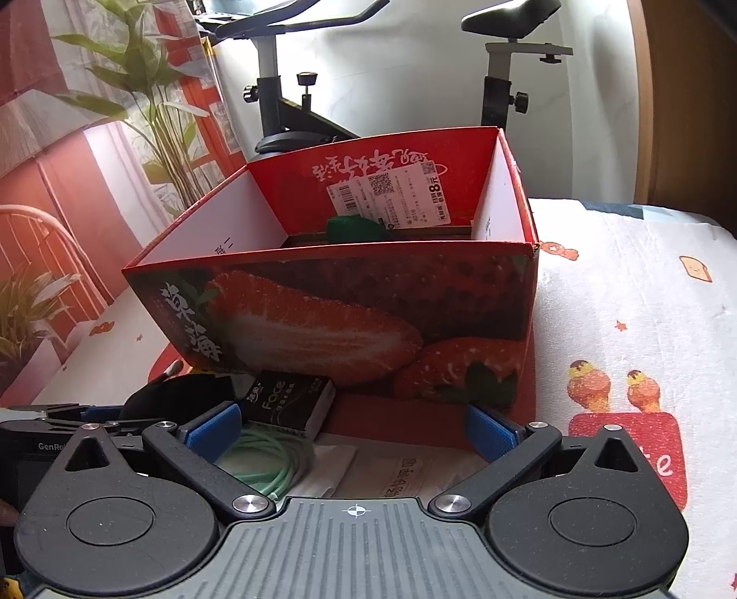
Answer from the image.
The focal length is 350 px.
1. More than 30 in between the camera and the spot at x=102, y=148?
No
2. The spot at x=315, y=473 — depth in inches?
It's 7.4 in away.
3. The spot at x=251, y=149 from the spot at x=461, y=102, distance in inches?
Straight line: 29.5 in.
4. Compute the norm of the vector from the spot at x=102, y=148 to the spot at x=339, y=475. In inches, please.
roughly 25.1 in
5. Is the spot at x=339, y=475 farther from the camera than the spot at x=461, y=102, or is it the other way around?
That would be the spot at x=461, y=102.
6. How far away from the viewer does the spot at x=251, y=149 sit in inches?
Depth: 43.9 in.
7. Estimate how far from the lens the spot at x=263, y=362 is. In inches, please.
Roughly 10.2 in.
